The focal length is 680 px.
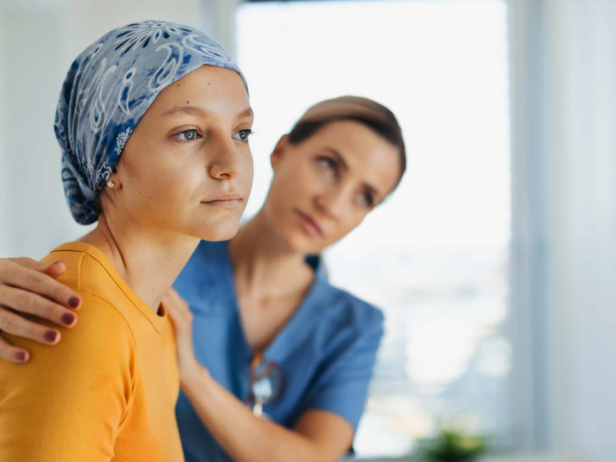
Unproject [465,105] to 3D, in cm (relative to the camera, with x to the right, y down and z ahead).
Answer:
(66, -53, 286)

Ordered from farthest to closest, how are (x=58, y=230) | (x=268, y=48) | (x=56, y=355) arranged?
(x=268, y=48) > (x=58, y=230) > (x=56, y=355)

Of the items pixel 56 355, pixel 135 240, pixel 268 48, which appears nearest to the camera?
pixel 56 355

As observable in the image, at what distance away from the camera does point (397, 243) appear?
9.45ft

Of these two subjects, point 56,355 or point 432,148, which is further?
point 432,148

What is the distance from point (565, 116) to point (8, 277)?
2.58 m

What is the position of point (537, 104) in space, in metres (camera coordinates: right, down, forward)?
(0.97, -0.54, 2.87)

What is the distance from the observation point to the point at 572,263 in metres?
2.82

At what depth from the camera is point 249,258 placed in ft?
3.79

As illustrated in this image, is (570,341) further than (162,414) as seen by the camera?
Yes

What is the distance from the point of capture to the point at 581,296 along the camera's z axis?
2819 millimetres

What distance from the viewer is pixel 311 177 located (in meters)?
1.07

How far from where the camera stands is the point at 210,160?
2.14 ft

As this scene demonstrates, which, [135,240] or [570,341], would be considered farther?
[570,341]

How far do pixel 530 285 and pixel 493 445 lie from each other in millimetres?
712

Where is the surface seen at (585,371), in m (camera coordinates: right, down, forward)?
(1.16, 0.59, 2.83)

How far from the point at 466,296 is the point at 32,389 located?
2.53 m

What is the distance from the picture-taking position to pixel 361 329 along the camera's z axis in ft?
3.90

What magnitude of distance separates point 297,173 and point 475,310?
206cm

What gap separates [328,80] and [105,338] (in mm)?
2324

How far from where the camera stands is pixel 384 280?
2922mm

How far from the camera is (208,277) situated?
3.64 ft

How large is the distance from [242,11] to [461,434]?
191cm
